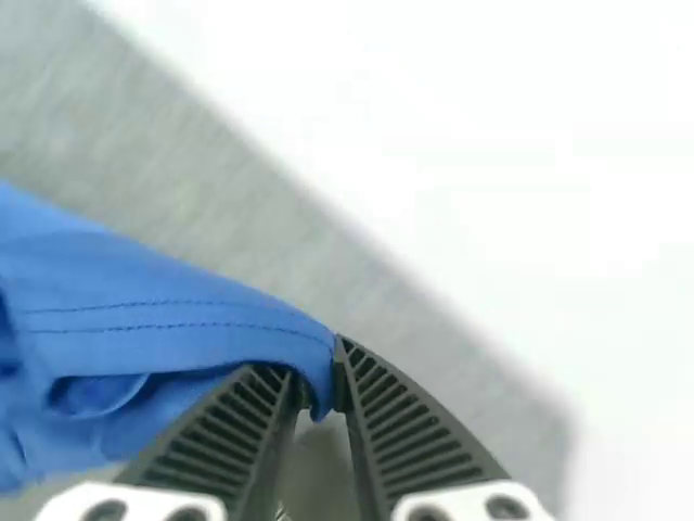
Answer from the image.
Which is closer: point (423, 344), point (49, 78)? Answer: Point (49, 78).
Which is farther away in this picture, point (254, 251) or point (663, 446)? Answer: Point (663, 446).
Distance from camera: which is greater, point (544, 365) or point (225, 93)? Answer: Point (544, 365).
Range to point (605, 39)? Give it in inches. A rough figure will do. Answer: 17 in.
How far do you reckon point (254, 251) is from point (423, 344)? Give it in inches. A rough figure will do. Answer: 9 in.
